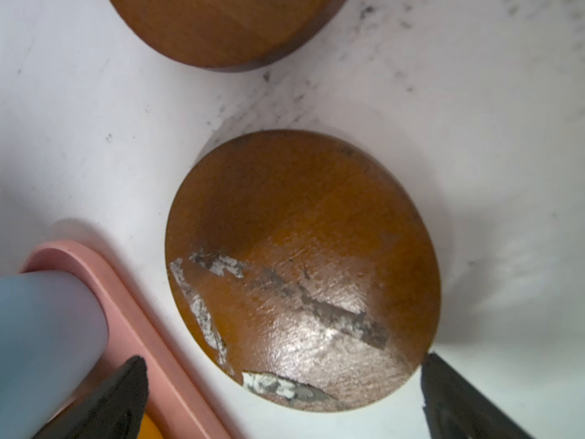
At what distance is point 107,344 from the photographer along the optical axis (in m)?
0.166

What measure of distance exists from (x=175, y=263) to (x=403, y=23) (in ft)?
0.375

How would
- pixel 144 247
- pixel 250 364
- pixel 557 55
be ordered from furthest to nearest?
pixel 144 247, pixel 250 364, pixel 557 55

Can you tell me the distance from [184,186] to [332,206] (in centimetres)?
5.8

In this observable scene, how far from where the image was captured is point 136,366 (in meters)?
0.089

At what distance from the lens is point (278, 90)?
98 millimetres

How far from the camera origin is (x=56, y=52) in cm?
12.3

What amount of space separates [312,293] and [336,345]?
1.9cm

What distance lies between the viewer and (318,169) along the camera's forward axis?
8.9 cm

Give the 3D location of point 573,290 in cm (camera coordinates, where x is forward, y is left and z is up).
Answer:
(8.8, -8.6, -2.0)

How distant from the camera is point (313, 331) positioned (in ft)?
0.329

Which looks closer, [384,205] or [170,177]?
[384,205]

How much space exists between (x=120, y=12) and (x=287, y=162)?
0.082 metres

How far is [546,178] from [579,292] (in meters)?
0.035

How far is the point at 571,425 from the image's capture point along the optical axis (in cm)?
9.9

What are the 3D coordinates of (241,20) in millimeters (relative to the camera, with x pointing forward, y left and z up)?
(85, 16, 59)

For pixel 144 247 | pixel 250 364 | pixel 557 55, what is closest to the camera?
pixel 557 55

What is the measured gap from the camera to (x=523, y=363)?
0.322ft

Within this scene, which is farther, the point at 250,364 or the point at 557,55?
the point at 250,364

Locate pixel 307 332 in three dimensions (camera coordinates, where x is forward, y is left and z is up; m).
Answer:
(0.101, -0.005, -0.038)

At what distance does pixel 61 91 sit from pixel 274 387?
0.532 ft

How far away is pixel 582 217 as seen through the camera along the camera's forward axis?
82mm

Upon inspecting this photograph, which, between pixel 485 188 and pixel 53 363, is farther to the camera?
pixel 53 363
